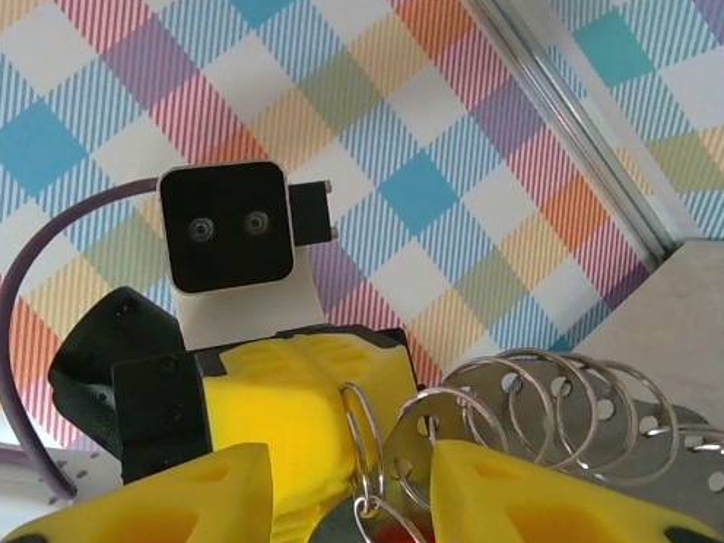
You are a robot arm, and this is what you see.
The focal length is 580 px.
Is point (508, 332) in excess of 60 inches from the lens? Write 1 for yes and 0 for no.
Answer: 0
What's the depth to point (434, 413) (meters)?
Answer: Roughly 0.118 meters.
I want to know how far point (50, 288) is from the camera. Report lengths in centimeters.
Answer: About 69.6 centimeters.
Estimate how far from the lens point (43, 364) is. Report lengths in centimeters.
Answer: Close to 70.0 centimeters.
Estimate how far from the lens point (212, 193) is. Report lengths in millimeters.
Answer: About 182 millimeters from the camera.
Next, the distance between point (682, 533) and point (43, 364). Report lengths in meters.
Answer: Around 0.773 meters, point to point.
